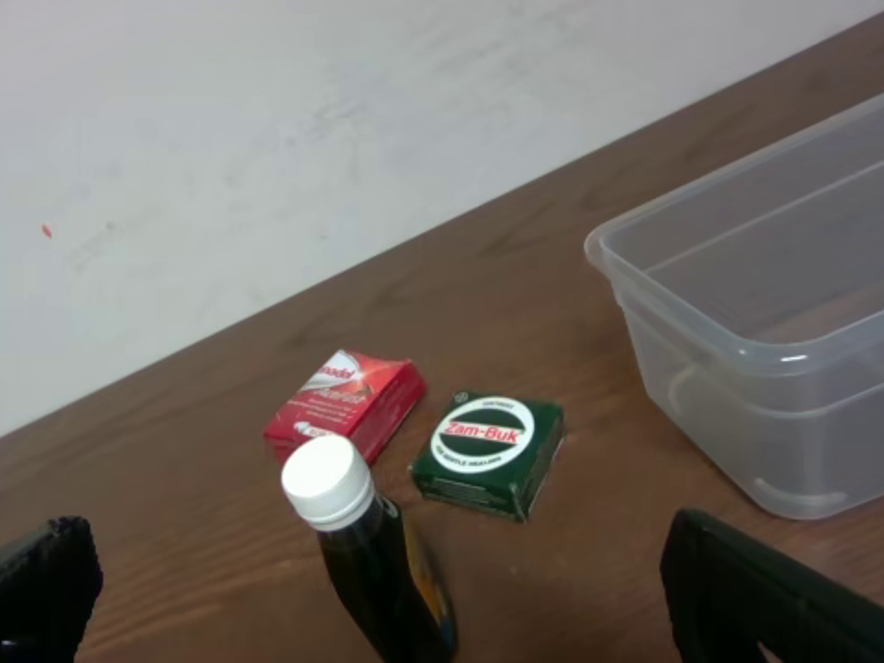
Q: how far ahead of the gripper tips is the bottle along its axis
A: The axial distance from the jaws to the bottle is 8.8 cm.
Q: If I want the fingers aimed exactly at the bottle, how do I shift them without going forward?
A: To point right at the bottle, I need to shift 0.8 cm to the right and 10.6 cm down.
